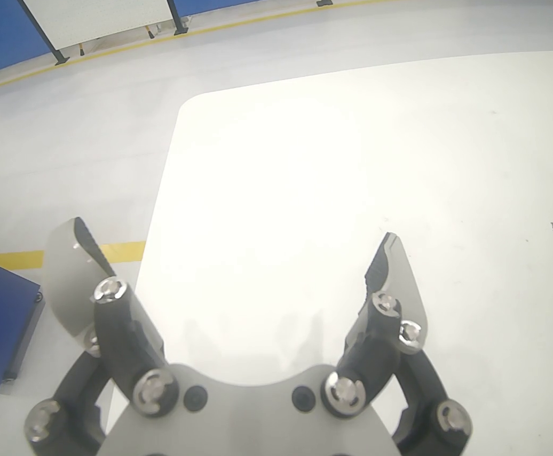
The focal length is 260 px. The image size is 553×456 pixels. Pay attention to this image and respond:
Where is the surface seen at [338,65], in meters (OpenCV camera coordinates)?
(0.452, -1.178, 1.838)

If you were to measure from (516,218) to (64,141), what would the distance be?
2481mm

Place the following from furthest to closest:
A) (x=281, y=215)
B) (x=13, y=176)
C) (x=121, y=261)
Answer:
(x=13, y=176)
(x=121, y=261)
(x=281, y=215)

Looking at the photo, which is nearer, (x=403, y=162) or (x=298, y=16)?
(x=403, y=162)

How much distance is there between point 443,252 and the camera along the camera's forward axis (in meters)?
0.283

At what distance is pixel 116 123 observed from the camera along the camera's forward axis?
1798mm

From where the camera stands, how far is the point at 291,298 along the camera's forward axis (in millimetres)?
269

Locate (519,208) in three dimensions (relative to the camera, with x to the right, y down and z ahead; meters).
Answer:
(0.283, -0.023, 0.303)

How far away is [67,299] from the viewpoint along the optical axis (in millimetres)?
68

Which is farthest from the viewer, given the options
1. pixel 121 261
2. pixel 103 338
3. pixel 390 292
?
pixel 121 261

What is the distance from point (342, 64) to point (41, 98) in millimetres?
2884

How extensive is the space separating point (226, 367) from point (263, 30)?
2907 millimetres

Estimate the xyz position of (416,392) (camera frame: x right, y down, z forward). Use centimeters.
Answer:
(4.1, 4.9, 7.7)

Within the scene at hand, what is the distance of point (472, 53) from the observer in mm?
1729

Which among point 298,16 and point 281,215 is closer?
point 281,215

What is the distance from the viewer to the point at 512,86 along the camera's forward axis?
433 mm

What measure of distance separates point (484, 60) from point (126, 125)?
203.3cm

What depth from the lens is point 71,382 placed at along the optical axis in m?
0.072

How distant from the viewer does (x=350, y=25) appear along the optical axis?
215.8cm

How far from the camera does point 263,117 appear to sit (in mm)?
445

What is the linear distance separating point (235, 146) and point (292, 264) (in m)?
0.225

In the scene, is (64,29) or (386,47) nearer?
(386,47)

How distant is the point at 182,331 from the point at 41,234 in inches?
63.26
